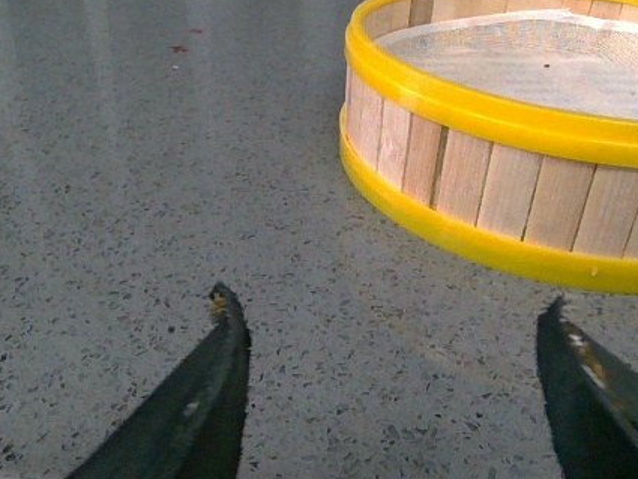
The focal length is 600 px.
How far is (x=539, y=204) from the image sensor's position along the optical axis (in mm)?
211

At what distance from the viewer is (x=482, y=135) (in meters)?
0.207

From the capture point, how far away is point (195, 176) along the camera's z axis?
28.4 centimetres

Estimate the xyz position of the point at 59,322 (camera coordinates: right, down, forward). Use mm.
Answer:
(-86, 27, 201)

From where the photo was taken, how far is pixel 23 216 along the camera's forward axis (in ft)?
0.826

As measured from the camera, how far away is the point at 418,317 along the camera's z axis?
0.208 metres

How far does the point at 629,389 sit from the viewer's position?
7.8 cm

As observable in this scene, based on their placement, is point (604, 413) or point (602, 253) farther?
point (602, 253)

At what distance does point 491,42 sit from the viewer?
1.211ft

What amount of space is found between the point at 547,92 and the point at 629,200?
130mm

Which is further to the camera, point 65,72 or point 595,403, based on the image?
point 65,72

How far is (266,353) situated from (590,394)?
12.4cm

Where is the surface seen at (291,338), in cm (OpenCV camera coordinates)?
(-0.9, 3.2, 19.8)

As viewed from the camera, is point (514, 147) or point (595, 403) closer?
point (595, 403)

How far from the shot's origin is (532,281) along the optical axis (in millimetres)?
226

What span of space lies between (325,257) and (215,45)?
0.922 ft

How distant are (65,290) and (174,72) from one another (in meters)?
0.228

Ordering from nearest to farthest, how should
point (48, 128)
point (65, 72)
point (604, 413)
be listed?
1. point (604, 413)
2. point (48, 128)
3. point (65, 72)

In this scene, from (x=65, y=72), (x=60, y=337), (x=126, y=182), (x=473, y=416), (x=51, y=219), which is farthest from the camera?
(x=65, y=72)

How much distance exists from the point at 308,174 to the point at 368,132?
0.043 metres

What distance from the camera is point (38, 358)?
0.617 feet

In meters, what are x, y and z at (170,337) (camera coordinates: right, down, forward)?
(-0.048, 0.031, 0.197)

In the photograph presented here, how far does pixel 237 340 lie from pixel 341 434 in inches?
3.46
